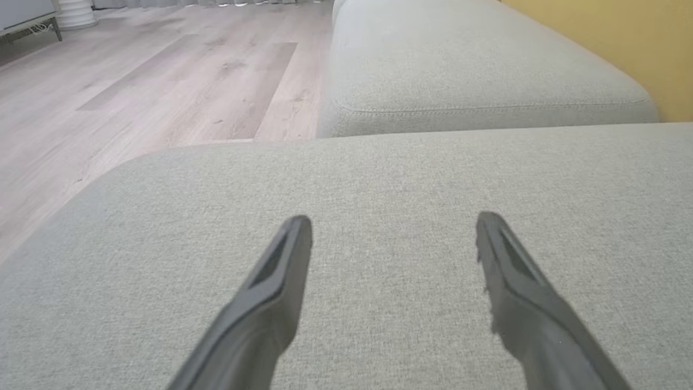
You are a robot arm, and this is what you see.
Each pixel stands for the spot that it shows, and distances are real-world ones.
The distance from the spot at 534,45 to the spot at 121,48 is 2.378 meters.
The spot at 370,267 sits 0.283 meters from the camera.
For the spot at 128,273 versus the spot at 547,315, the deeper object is the spot at 128,273.
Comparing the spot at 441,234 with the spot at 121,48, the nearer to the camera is the spot at 441,234.
